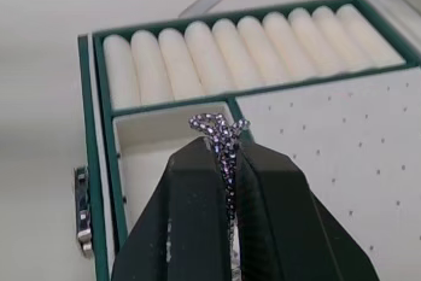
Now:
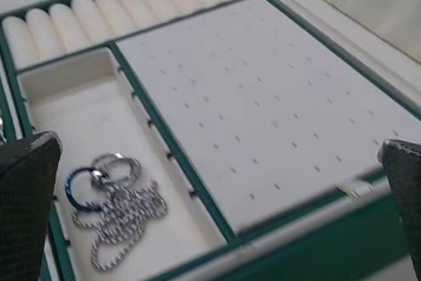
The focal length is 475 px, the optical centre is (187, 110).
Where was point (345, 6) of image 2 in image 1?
out of view
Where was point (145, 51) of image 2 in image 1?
[271, 117]
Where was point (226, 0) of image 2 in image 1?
[376, 66]
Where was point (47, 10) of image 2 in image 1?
[157, 35]
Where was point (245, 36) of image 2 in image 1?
[406, 128]
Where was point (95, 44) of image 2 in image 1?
[211, 94]
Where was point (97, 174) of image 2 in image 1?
out of view
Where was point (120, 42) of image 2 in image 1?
[240, 99]
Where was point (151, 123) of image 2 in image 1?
hidden
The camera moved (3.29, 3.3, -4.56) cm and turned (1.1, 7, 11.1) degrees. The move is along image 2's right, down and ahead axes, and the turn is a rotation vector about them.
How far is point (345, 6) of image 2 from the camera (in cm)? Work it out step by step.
In image 1: out of view, so can't triangulate
Depth by eye ≈ 25.3 cm
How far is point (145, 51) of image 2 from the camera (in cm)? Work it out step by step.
In image 1: (271, 117)
Lens distortion: small
Without the rotation = (271, 117) rotated by (-1.1, -7, -11.1) degrees = (213, 115)
Shift in x = 213 − 145 = 68 px
Pixels from centre = 213 − 187 = 26 px
Depth = (focal length × move right − pixels from centre × move ahead) / shift = (475 × 3.29 − 26 × (-4.56)) / 68 = (1562.75 − (-118.56)) / 68 = 1681.31 / 68 = 24.7 cm
